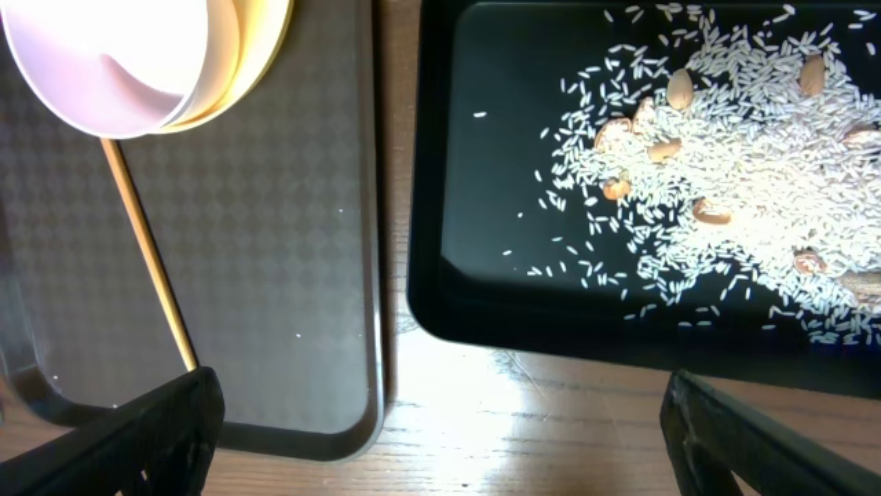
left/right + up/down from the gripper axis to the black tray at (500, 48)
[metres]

0.033 right, 0.068 up

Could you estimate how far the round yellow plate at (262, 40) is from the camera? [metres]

0.238

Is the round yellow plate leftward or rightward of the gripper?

left

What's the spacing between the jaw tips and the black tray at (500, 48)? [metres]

0.202

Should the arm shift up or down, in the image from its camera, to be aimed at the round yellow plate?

up

